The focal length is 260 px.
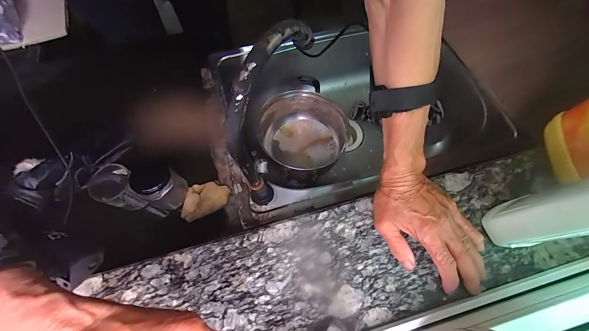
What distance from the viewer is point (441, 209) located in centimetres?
29.1

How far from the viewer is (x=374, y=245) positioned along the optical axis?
0.309 meters

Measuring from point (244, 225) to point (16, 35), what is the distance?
73.8 centimetres

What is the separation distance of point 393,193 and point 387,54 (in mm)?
153

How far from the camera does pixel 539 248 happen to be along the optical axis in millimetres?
304

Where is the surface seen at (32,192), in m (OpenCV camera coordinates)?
(-0.452, 0.047, 0.443)

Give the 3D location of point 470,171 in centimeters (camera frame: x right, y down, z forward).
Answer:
(23.5, 0.9, 34.3)

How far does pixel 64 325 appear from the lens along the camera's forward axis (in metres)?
0.148

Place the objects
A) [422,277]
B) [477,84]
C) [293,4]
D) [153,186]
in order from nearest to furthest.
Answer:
1. [422,277]
2. [153,186]
3. [293,4]
4. [477,84]

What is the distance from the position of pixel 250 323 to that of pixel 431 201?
9.60 inches

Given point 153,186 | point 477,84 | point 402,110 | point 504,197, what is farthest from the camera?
point 477,84

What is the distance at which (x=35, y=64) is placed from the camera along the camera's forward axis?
62.2cm

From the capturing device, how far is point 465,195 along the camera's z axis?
33.1cm

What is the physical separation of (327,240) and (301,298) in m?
0.071

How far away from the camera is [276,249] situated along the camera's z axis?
309 millimetres

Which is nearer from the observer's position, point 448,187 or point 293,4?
point 448,187

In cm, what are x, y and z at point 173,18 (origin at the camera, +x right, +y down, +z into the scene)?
(-32.0, -38.7, 67.6)

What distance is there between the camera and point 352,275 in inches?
11.68

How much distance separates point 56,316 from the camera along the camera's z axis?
14.9cm

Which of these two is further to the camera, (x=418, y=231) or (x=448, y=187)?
(x=448, y=187)

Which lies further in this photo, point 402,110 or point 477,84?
point 477,84

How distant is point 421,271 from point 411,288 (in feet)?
0.074

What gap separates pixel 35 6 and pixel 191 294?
2.962 ft
